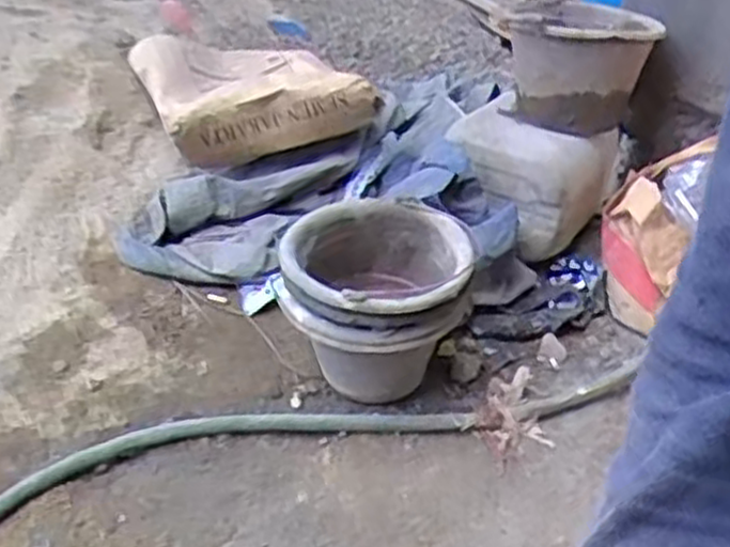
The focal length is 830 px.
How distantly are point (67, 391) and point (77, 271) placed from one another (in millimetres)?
273

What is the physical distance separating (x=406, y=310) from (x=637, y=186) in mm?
611

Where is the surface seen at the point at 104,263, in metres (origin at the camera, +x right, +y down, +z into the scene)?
(-0.451, -0.018, 1.468)

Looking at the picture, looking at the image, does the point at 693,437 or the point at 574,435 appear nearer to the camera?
the point at 693,437

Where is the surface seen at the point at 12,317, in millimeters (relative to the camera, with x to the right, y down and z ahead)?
(-559, 70, 1355)

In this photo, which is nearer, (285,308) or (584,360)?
(285,308)

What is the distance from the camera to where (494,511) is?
1114mm

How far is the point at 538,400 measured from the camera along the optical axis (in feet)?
4.159

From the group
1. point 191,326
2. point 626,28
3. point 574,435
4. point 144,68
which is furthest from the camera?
point 144,68

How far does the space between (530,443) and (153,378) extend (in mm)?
572

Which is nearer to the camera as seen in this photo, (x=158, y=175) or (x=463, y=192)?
(x=463, y=192)

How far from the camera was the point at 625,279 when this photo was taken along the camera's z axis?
1407mm

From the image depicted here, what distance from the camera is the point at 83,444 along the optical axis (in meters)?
1.196

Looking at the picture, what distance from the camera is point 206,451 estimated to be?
3.860 feet

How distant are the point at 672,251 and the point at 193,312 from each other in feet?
2.660

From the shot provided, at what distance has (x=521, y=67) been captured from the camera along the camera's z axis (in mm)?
1525

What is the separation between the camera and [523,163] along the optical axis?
4.862 feet

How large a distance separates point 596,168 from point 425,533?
80.8 cm

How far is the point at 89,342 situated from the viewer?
1314 mm

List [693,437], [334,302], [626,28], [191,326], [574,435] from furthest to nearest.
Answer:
[626,28] → [191,326] → [574,435] → [334,302] → [693,437]

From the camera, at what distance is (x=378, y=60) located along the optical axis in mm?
2655

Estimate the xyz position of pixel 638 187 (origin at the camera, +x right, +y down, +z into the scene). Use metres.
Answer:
(0.490, -0.154, 1.464)

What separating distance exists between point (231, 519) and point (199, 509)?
0.148 feet
